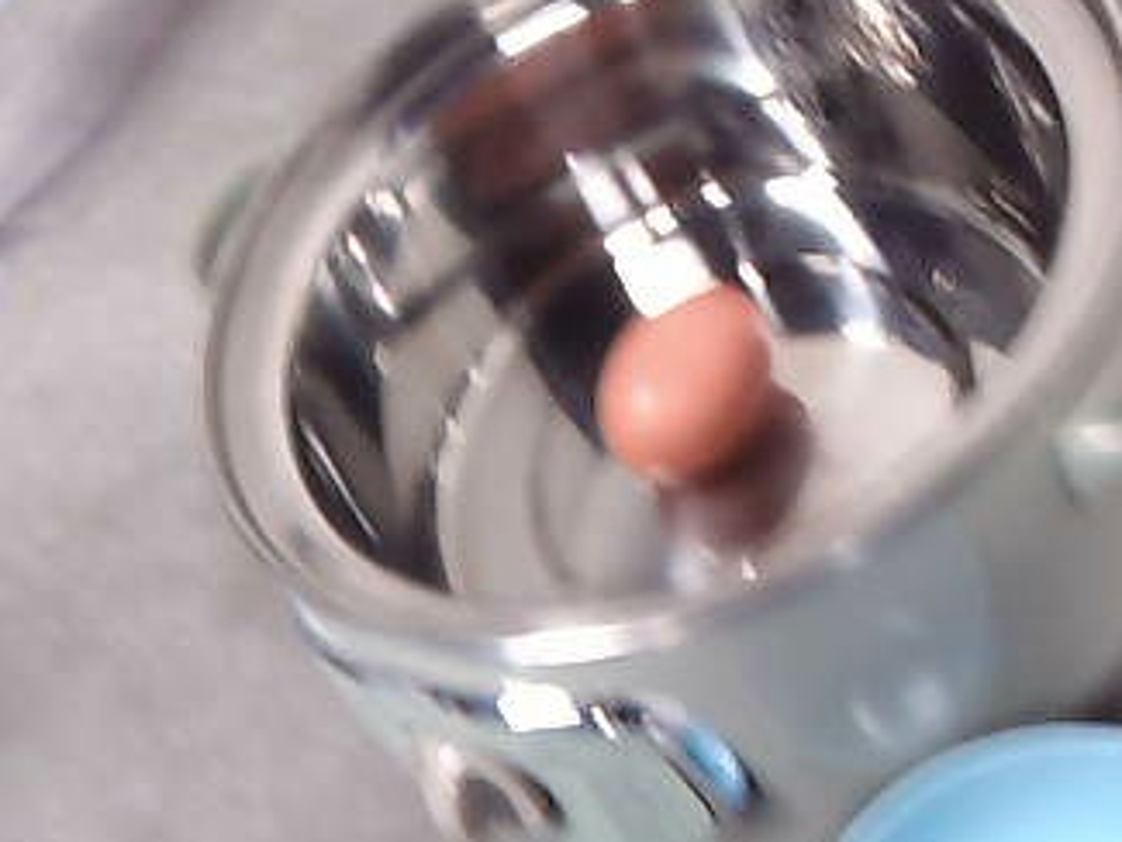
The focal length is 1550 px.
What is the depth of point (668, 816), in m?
0.360
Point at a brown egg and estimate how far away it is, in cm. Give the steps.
Position in the image: (685, 388)
Endpoints: (603, 425), (769, 357)
Size in pixels = sqrt((769 - 603)**2 + (425 - 357)**2) = 179 px
True size ~ 4.8 cm
Depth = focal length * true size / size in pixels = 1550 * 4.8 / 179 = 41.6 cm
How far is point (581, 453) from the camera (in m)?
0.489
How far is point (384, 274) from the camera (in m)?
0.447
